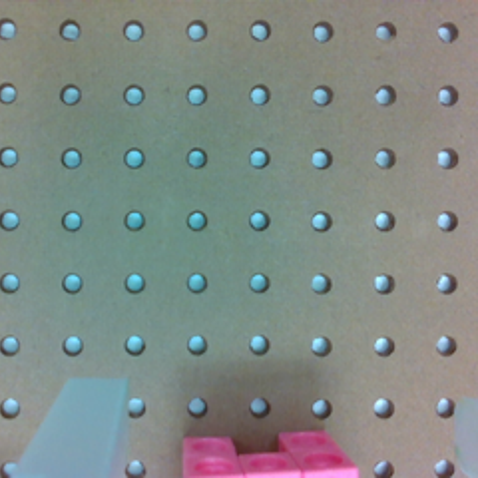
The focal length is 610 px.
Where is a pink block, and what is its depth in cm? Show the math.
Position in the image: (210, 455)
Edge pixels: (184, 457), (236, 457)
Size in the image = 236 − 184 = 52 px
Physical size ≈ 1.9 cm
Distance = focal length × physical size / size in the image = 610 × 1.9 / 52 = 22.3 cm
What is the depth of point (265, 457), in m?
0.23
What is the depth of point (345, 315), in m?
0.25
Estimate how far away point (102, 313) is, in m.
0.25
